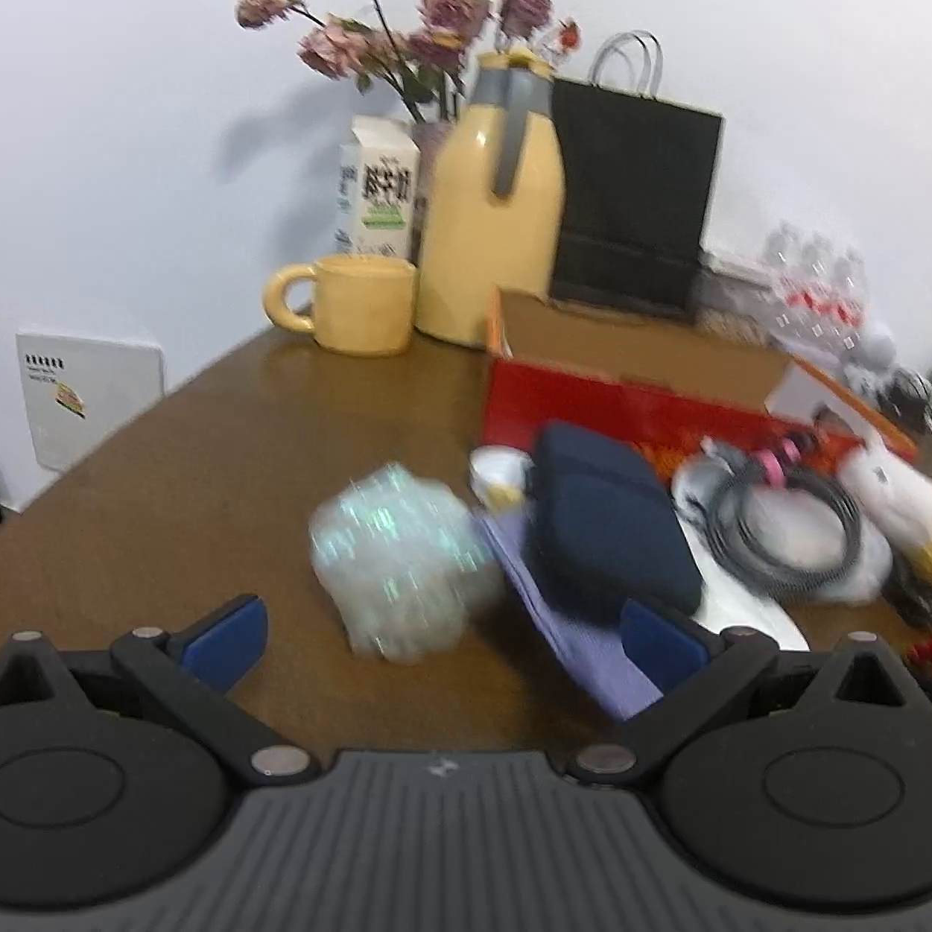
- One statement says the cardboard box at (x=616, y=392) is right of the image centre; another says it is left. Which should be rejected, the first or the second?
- the second
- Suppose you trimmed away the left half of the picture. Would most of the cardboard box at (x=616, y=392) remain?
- yes
